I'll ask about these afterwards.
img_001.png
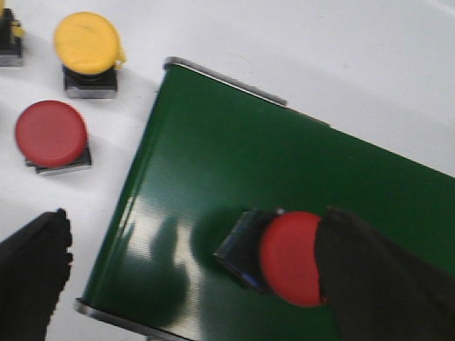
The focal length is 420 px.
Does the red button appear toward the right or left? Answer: left
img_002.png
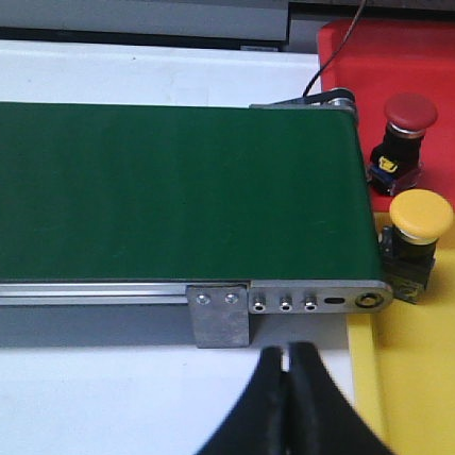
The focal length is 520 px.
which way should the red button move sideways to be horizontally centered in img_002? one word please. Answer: left
